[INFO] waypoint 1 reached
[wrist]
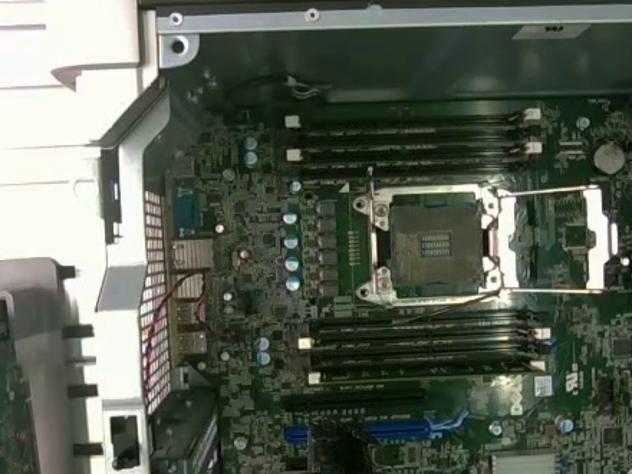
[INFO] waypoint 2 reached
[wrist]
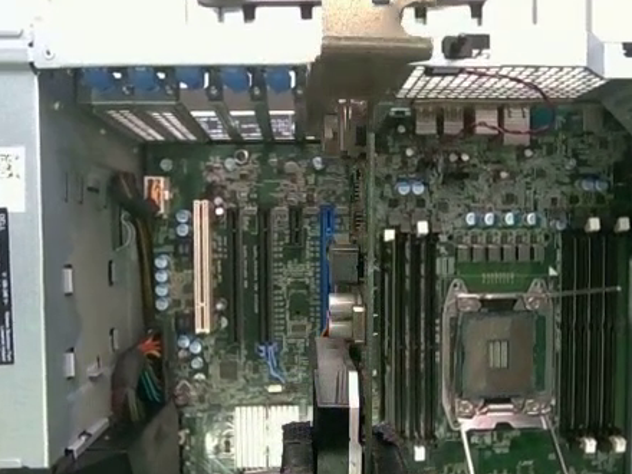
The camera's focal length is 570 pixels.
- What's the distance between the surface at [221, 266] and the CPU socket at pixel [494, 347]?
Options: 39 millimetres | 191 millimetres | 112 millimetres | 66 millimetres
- 191 millimetres
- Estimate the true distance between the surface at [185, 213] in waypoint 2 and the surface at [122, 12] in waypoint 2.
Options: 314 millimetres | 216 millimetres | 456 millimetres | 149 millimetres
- 149 millimetres
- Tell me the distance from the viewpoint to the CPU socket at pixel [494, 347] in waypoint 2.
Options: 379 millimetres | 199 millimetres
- 379 millimetres
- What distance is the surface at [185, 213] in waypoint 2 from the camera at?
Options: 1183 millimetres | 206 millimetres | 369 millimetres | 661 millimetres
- 369 millimetres
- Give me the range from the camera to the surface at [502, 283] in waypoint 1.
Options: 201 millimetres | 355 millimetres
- 355 millimetres
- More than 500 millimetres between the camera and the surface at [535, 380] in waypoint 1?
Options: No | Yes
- No
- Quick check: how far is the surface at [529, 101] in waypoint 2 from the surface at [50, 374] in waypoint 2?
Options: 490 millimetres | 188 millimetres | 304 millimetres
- 304 millimetres
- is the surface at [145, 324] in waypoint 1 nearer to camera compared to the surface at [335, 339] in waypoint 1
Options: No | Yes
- Yes
